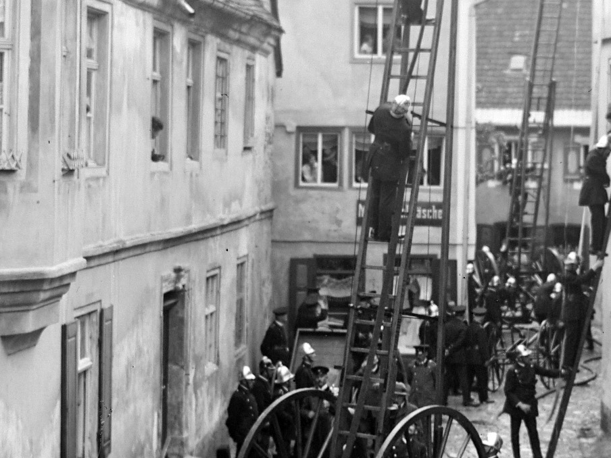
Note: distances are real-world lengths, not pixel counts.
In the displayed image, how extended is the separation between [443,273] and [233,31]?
8.66 m

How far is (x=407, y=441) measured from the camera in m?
15.7

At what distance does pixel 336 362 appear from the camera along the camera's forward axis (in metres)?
27.4

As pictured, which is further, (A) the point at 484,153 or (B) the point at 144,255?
(A) the point at 484,153

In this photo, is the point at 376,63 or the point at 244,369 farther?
the point at 376,63

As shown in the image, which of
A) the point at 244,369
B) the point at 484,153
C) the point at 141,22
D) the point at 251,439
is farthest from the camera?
the point at 484,153

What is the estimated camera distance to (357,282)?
652 inches

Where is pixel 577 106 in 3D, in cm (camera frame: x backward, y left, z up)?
(-4482, -766, 347)

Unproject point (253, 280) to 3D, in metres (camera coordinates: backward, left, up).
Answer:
(-27.68, 0.89, -0.89)

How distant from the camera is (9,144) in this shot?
1292cm

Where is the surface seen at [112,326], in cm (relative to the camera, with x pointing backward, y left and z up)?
(-1695, 200, -102)

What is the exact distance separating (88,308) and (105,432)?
4.90 feet

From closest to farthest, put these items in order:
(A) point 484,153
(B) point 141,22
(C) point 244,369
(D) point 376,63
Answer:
(B) point 141,22, (C) point 244,369, (D) point 376,63, (A) point 484,153

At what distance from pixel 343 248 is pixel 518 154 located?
15.8 ft

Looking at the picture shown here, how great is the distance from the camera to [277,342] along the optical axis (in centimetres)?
2575

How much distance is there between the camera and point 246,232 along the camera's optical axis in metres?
26.6

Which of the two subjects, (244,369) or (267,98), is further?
(267,98)

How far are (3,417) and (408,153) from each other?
17.4 feet

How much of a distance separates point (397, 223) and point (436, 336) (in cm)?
619

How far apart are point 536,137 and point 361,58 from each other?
43.3 ft

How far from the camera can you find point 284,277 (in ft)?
108

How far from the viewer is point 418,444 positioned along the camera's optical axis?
16766 millimetres

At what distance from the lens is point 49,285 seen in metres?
13.2
